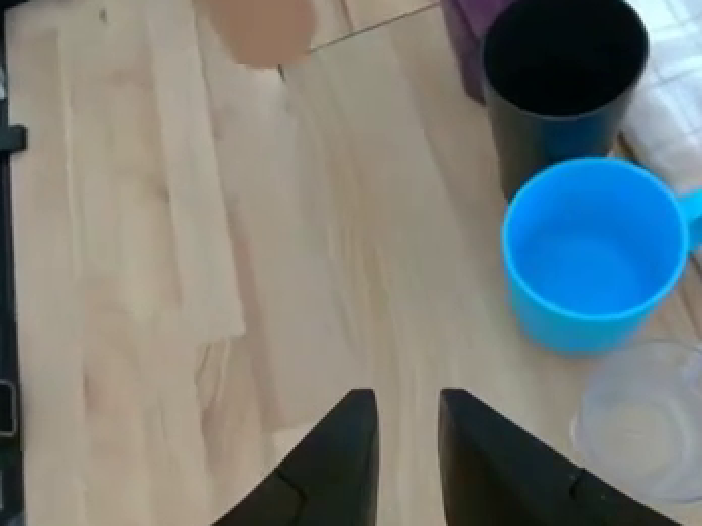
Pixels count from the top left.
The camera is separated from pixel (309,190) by 0.521 metres.
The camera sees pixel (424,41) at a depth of 0.499 metres.
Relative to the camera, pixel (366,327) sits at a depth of 0.456 metres.
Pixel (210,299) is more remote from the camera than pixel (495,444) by 0.425 metres.
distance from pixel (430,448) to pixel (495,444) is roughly 0.335 metres
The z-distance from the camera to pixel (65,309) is 0.534 metres.
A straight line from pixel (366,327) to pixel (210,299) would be 0.131 metres long.
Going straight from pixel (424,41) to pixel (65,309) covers 0.357 metres.
